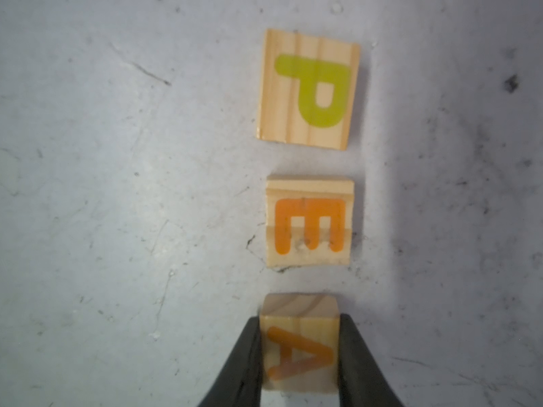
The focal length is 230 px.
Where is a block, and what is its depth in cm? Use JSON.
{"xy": [310, 66], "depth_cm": 6.9}
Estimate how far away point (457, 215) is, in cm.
9.7
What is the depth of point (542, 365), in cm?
11.6
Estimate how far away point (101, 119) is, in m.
0.081
